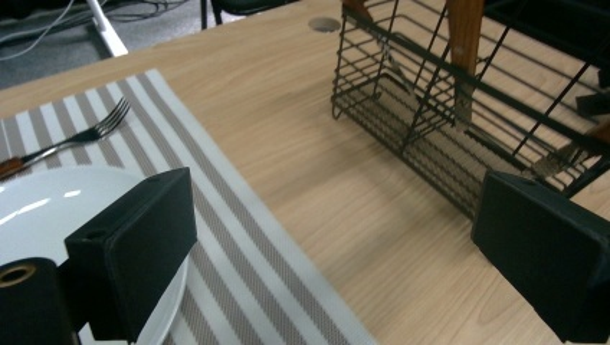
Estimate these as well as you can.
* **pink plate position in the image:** not in the image
